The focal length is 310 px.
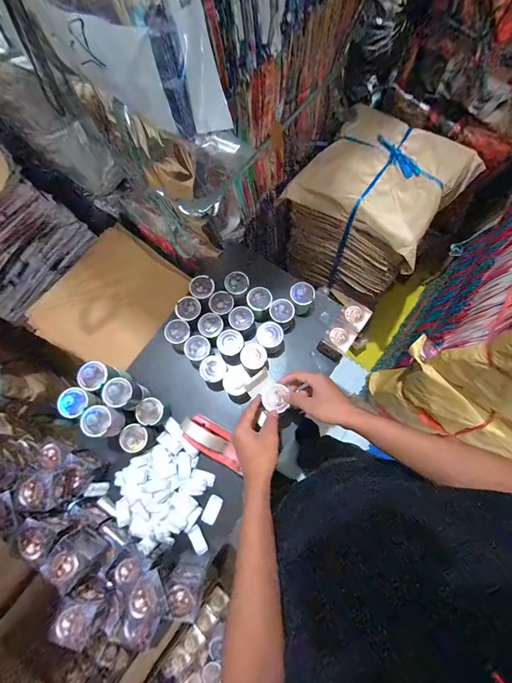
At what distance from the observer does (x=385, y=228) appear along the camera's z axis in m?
0.78

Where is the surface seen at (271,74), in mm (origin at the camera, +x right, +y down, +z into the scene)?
(28, -503, 584)

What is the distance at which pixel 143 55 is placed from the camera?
0.39m

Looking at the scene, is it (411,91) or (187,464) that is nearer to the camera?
(187,464)

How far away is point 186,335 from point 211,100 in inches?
16.64

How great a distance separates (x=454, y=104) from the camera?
0.83m

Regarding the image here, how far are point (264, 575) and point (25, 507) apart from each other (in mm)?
421

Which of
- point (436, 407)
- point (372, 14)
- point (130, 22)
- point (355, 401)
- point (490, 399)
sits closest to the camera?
point (130, 22)

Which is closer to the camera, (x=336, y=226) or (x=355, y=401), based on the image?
(x=336, y=226)

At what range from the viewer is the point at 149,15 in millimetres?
357

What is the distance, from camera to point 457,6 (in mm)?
678

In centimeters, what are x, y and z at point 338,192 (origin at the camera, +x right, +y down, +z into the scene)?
(21.7, -39.1, 81.5)

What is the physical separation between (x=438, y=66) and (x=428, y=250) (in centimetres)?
63.9

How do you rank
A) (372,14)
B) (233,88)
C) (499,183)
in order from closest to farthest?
1. (233,88)
2. (372,14)
3. (499,183)

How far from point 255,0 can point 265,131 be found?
24.3cm

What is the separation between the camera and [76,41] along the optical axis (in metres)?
0.41

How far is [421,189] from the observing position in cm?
79.5

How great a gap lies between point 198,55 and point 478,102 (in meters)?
0.77

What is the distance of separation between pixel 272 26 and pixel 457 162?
61.8 centimetres

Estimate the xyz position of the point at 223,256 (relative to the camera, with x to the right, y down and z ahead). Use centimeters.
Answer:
(-8.8, -23.0, 83.8)

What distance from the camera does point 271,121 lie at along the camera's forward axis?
697 mm

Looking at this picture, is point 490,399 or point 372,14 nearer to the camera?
point 490,399

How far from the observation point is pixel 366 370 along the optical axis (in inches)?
55.88
